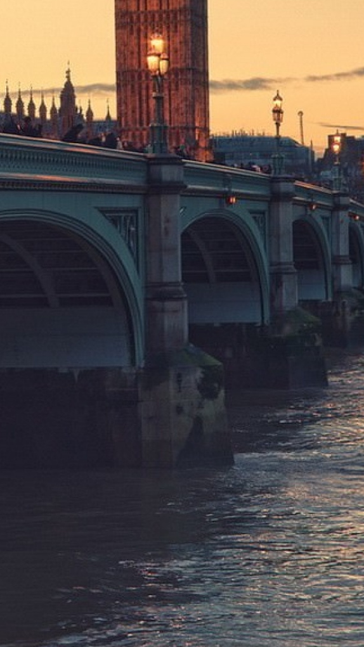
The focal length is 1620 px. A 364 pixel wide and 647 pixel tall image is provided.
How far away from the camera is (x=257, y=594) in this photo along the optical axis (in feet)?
81.9

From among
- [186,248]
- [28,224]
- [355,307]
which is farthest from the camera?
[355,307]

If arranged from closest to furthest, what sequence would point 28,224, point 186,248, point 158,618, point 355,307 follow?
point 158,618 → point 28,224 → point 186,248 → point 355,307

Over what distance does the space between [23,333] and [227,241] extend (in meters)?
17.9

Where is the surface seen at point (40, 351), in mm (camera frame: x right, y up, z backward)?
(-3104, -610, -35573)

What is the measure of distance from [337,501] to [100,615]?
10.0 m

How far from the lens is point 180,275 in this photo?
123ft

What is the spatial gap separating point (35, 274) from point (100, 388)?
9.37ft

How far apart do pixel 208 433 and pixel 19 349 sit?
15.0 feet

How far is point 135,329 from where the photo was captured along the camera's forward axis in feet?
117

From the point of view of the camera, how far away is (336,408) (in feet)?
163

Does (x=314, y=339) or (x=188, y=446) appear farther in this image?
(x=314, y=339)

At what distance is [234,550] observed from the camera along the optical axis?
28259 millimetres

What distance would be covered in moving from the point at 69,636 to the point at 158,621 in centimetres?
140

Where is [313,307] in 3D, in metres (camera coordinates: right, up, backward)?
(5.96, 0.75, -73.74)

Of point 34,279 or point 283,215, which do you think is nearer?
point 34,279

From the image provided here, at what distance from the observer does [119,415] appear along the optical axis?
35615 mm

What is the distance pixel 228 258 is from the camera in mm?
53870

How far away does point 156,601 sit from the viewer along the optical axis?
81.3ft

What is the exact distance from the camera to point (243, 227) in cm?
5048

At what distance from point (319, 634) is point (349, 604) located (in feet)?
5.64

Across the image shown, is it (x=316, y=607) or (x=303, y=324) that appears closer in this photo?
(x=316, y=607)

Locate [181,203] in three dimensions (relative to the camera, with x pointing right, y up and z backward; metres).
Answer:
(-0.02, 2.95, -39.90)
